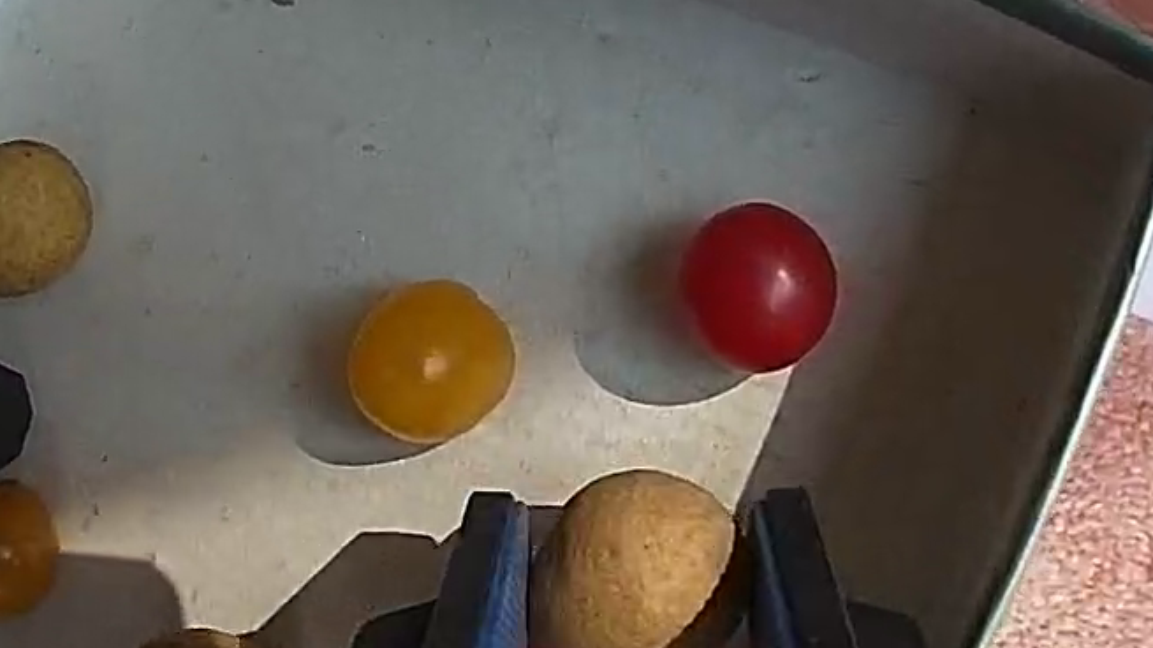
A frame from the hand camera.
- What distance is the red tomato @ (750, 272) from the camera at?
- 0.125 m
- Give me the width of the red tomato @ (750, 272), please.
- 0.018 m
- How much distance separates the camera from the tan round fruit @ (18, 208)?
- 0.151 m
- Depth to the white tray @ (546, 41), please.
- 0.155 m
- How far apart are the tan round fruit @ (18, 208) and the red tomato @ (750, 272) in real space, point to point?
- 0.114 m
